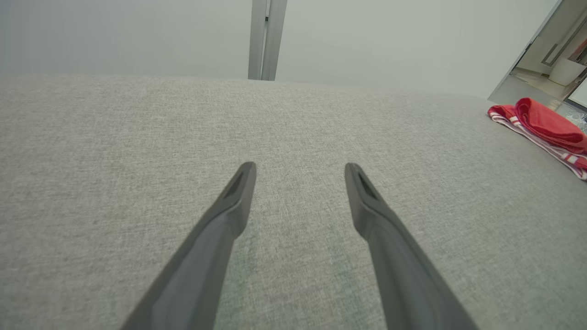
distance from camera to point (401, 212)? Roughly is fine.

155 millimeters.

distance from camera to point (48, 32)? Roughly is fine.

408 millimeters.

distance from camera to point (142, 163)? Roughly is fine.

145 millimeters.

